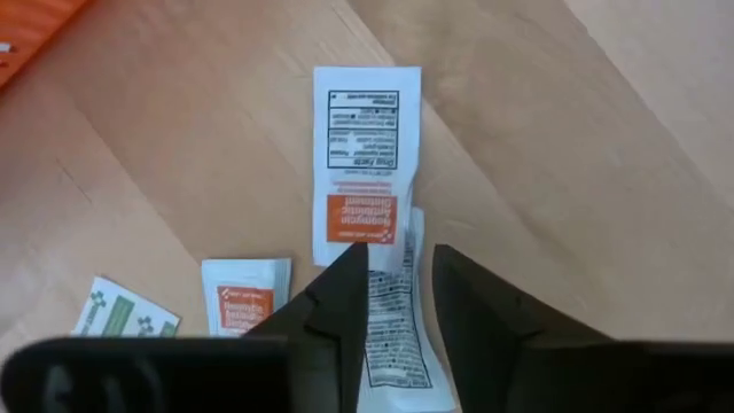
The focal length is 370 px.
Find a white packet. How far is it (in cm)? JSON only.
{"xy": [365, 96], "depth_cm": 11.4}
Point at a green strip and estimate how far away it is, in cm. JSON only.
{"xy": [123, 305], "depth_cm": 12.9}
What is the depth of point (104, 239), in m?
0.13
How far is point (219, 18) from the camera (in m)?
0.12
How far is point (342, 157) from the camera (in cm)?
11.6
